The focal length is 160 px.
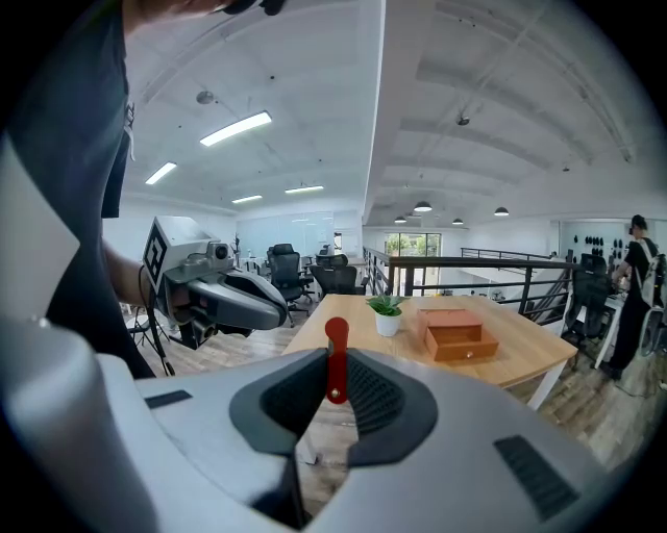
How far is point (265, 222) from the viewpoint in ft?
18.22

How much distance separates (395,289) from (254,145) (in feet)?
13.91

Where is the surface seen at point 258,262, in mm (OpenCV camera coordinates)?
(-2918, -216, 5630)

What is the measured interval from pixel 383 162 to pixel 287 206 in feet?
15.21

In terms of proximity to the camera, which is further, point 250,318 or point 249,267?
point 249,267

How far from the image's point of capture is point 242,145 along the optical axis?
2.78 m

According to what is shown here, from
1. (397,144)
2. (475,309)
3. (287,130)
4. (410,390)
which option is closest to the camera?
(410,390)

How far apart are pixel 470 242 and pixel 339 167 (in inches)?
247.80

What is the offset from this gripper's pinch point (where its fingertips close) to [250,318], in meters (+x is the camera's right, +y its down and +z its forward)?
(-0.075, -0.005, 0.031)

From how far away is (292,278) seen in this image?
2.48 metres

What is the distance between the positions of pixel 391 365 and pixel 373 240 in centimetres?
645.0

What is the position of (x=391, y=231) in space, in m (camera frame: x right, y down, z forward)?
(2.268, -1.509, 6.126)

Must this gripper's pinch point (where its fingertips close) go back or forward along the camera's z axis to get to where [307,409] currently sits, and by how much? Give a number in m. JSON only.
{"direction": "back", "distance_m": 0.032}

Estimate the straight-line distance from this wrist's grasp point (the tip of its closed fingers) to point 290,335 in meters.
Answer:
2.29

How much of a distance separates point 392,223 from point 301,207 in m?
3.63

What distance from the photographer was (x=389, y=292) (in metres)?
1.25

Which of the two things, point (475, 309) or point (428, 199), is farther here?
point (428, 199)

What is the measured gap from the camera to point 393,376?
0.202ft

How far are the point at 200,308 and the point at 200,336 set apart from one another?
0.05m

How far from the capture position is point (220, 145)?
2558 mm

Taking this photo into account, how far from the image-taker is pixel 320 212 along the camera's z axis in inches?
219.61

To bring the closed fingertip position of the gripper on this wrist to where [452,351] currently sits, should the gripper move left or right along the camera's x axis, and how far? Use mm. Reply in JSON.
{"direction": "right", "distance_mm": 379}

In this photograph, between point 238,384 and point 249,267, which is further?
point 249,267

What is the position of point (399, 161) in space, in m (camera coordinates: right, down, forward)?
(1.775, -2.969, 3.702)

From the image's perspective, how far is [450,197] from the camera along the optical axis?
208.53 inches

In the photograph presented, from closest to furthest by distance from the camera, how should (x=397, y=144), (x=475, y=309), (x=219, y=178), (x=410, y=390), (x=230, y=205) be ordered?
(x=410, y=390) → (x=475, y=309) → (x=397, y=144) → (x=219, y=178) → (x=230, y=205)

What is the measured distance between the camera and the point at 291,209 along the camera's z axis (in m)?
5.58
